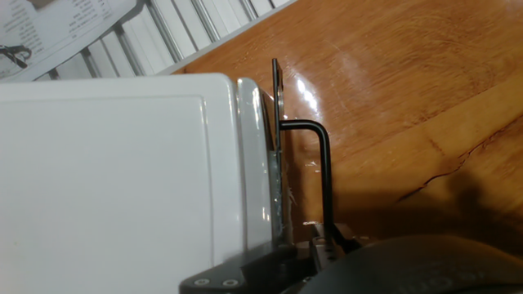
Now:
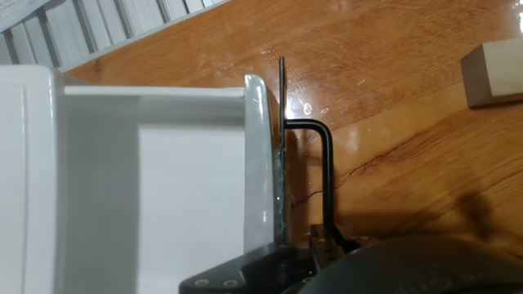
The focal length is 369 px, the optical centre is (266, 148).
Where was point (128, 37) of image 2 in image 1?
[214, 41]
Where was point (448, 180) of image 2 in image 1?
out of view
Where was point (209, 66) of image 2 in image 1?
[304, 60]
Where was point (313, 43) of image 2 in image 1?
[412, 22]
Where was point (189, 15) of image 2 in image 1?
[276, 9]
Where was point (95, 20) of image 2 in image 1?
[176, 28]
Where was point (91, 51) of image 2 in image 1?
[176, 60]
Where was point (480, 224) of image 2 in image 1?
out of view
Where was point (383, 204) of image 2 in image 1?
[507, 181]
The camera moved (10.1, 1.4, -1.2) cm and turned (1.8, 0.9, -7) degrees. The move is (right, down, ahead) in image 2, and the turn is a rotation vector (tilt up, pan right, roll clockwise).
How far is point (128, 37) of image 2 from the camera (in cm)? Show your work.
Match in image 1: (214, 41)
Lens distortion: small
Corrected for the turn = (214, 41) rotated by (-1.8, -0.9, 7) degrees = (221, 47)
Disparity in x = 221 - 128 = 93 px
Pixels from centre = 221 - 266 = -45 px
Depth = (focal length * move right - pixels from centre * move ahead) / disparity = (369 * 10.1 - (-45) * (-1.2)) / 93 = (3726.9 - 54) / 93 = 3672.9 / 93 = 39.5 cm
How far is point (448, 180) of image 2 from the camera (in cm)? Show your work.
Match in image 1: out of view, so can't triangulate
Depth: about 35.9 cm
